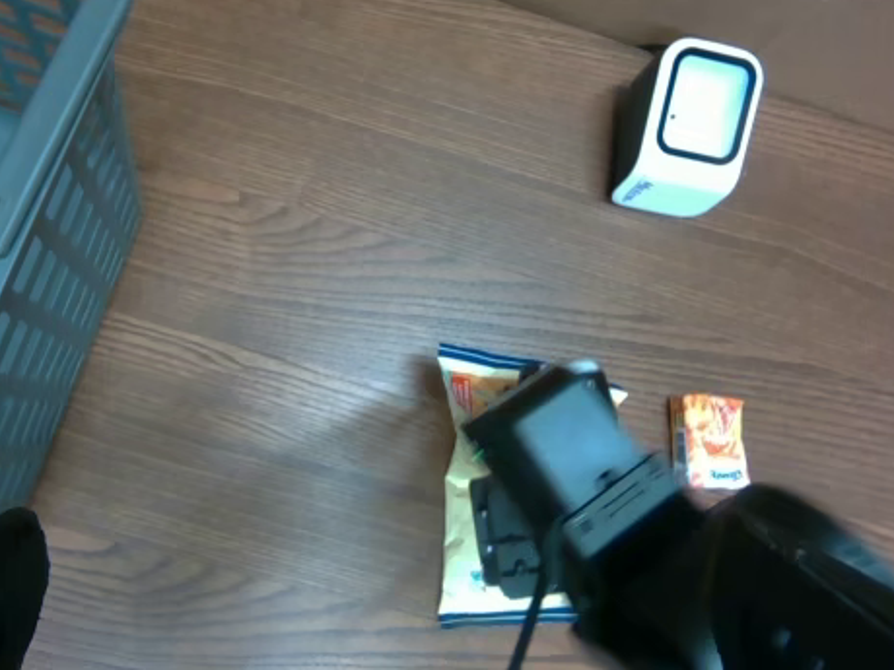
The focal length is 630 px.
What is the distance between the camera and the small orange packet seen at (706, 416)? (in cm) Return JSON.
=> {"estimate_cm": 51.1}
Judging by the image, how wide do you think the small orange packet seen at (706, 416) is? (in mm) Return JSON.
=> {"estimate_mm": 54}
